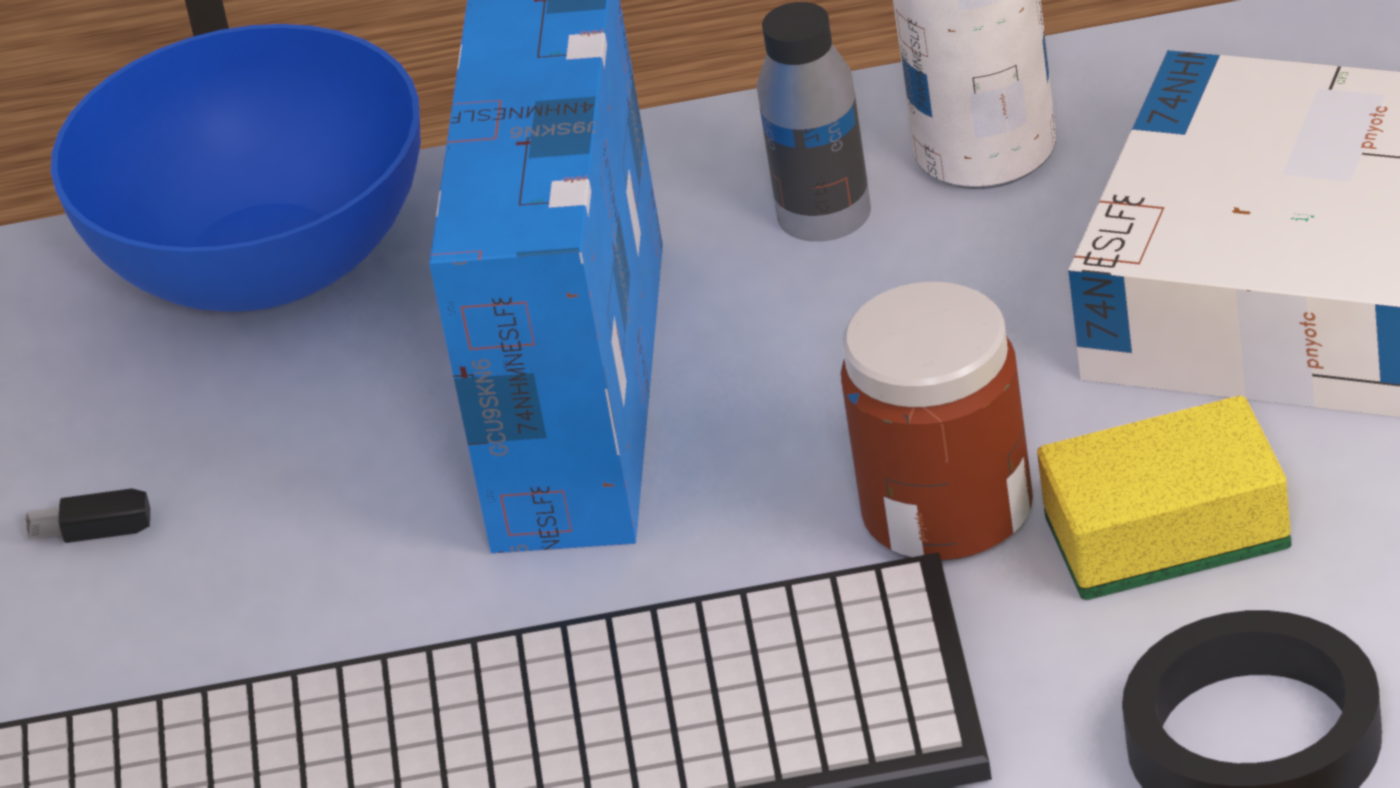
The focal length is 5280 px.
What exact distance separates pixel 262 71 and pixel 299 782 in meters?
0.457

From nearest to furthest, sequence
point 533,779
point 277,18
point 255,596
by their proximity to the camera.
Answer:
point 533,779 → point 255,596 → point 277,18

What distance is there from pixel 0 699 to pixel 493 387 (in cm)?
25.0

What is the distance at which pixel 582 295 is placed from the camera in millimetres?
2170

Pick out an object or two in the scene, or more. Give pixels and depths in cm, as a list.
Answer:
- box (549,271): 216.3 cm

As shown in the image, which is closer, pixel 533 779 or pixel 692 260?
pixel 533 779

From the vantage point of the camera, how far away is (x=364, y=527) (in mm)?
2290

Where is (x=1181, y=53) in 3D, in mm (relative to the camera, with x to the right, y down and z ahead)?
(216, -153, 2369)

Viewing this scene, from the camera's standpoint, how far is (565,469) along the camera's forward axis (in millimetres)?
2231

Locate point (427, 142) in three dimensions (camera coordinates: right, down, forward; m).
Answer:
(-0.209, -0.193, 4.043)

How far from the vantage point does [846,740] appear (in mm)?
2121

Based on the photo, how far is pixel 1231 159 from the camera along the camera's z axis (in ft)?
7.561

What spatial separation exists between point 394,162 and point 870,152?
0.753 ft

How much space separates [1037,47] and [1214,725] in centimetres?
39.2

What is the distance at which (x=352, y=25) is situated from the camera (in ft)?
13.703

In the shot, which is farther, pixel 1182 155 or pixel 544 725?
pixel 1182 155

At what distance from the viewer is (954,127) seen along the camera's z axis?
2.391 m

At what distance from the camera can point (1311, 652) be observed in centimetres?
212.1
